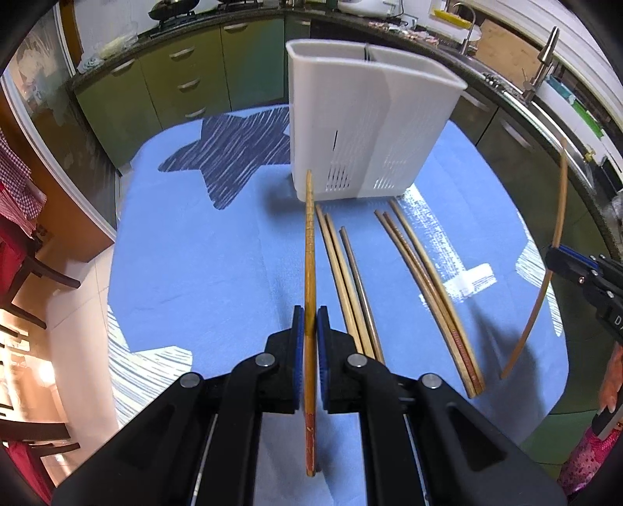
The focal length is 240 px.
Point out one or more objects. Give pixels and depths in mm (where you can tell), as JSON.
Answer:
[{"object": "white utensil holder", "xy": [366, 123], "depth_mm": 164}, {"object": "blue tablecloth", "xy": [194, 252], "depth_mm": 222}, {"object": "brown chopstick", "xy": [309, 248]}]

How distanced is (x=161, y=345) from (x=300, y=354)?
168 millimetres

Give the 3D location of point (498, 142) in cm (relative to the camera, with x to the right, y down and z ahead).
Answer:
(58.1, -34.7, 49.9)

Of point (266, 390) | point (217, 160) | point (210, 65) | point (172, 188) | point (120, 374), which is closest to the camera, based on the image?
point (266, 390)

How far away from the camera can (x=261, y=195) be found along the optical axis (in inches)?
10.07

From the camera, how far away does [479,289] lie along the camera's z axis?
220mm

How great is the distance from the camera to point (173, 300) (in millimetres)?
199

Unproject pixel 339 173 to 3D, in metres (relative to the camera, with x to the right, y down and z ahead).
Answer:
(0.029, -0.078, 0.218)

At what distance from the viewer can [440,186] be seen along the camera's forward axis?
0.930 feet

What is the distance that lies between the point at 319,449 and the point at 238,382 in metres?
0.149

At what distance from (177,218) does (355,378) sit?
248 millimetres

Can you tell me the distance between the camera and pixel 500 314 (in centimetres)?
20.7

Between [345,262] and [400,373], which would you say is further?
[345,262]

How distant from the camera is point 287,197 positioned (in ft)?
0.840

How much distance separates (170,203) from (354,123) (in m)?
0.222

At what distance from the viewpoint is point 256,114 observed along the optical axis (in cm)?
32.9

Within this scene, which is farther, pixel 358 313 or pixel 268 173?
pixel 268 173

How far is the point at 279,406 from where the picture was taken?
6.6cm
